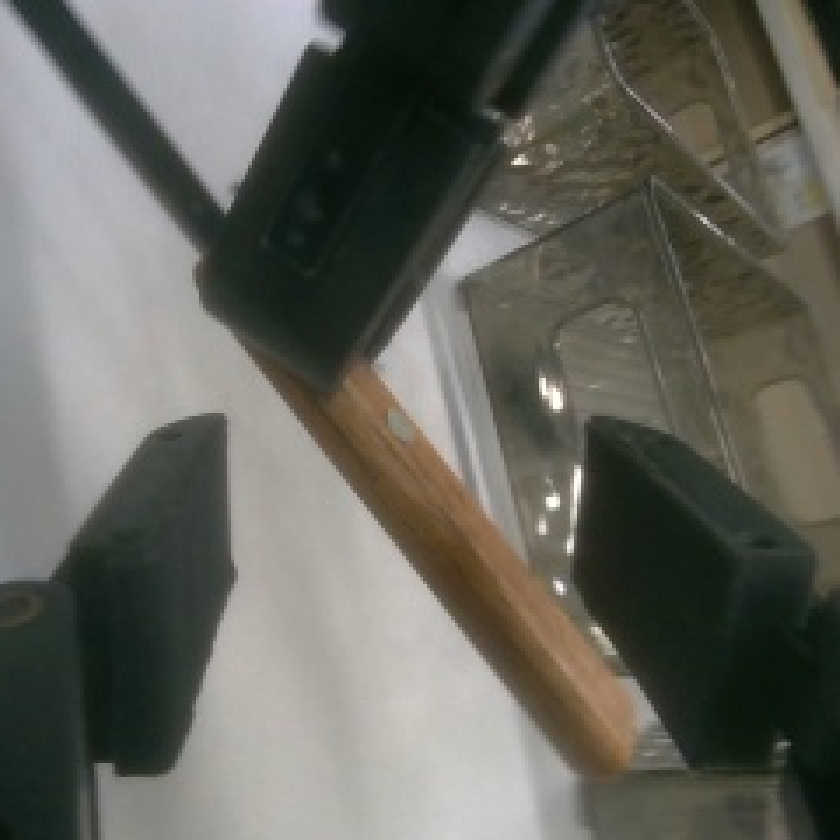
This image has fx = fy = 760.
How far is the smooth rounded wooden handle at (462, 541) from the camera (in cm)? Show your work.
Physical size: about 1.3 cm
Edges: (422, 573), (488, 521)
Size in pixels = sqrt((488 - 422)^2 + (573 - 521)^2) = 84 px
Depth = focal length * physical size / size in pixels = 760 * 1.3 / 84 = 11.8 cm
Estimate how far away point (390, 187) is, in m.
0.09
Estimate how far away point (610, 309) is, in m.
0.24
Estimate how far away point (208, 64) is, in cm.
21.8
